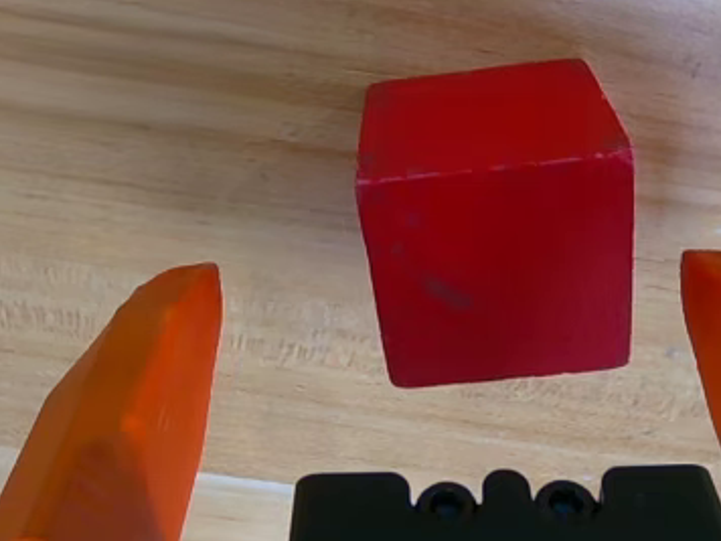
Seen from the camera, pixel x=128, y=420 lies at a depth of 0.098 m.
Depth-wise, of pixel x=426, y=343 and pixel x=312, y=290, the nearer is pixel x=426, y=343.
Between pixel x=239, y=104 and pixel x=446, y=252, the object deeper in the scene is pixel x=239, y=104.
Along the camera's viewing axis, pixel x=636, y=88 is 0.144 m out.
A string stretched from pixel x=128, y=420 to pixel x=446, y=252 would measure 0.050 m.
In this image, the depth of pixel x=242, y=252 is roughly 0.170 m.
